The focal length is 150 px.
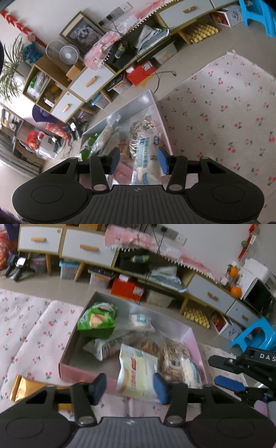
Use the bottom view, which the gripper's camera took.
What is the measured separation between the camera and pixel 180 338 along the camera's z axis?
386 mm

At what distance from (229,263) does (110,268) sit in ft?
3.58

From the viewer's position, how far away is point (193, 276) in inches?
37.84

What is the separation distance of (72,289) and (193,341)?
0.89 m

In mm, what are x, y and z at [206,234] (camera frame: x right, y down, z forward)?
(586, -860, 953)

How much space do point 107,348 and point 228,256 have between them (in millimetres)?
1443

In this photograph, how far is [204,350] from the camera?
15.83 inches

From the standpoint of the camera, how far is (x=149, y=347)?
10.58 inches

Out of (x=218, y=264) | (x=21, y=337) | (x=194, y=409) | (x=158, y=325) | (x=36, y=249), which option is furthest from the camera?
(x=218, y=264)

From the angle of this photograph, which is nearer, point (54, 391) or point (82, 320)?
point (54, 391)

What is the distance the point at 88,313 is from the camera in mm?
225

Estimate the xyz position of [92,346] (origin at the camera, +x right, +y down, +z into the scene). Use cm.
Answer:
(-7.3, 1.6, 23.5)

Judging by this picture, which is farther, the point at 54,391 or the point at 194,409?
the point at 194,409

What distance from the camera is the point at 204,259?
1.11 meters

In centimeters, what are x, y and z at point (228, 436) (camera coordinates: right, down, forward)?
(3.7, 4.0, 4.2)

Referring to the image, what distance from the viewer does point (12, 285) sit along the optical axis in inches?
28.46

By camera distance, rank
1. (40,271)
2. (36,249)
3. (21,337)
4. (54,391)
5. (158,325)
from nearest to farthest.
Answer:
(54,391)
(21,337)
(158,325)
(36,249)
(40,271)

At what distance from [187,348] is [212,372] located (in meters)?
0.11

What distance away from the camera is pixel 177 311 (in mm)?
1242

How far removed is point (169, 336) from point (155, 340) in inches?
3.23

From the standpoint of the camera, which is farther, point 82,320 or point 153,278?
point 153,278

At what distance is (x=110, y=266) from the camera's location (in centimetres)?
91.3

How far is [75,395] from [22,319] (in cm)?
25.8
